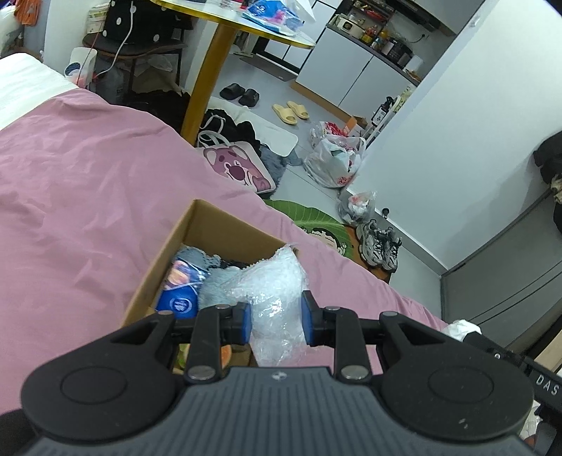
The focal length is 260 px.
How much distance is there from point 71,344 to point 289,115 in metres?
1.799

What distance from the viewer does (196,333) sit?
8.1cm

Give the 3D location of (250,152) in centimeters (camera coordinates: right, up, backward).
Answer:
(-12.8, 37.6, -116.4)

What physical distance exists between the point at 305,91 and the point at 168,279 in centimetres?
240.0

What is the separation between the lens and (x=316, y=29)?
2.101 m

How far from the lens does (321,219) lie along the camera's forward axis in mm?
1260

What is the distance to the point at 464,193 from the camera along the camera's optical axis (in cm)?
113.0

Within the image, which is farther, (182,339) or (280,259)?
(280,259)

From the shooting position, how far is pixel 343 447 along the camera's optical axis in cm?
3.6

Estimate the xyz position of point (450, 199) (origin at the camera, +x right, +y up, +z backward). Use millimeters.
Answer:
(942, 185, -1191)

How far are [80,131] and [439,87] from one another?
4.288 feet

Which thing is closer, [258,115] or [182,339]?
[182,339]

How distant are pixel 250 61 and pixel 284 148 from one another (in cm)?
157.8

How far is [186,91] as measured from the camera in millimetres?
1341

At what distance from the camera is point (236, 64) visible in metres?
2.118

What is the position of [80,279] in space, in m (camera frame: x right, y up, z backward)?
(-0.251, -0.059, -0.259)

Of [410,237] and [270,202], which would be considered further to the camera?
[410,237]

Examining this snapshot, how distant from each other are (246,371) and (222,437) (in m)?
0.022

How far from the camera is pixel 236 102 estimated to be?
160.1 centimetres

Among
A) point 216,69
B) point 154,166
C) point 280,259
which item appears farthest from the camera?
point 216,69

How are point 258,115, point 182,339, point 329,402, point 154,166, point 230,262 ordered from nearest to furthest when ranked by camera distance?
point 329,402, point 182,339, point 230,262, point 154,166, point 258,115

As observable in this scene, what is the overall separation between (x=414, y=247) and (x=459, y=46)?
3.856 ft

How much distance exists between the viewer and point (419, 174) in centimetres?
119.7
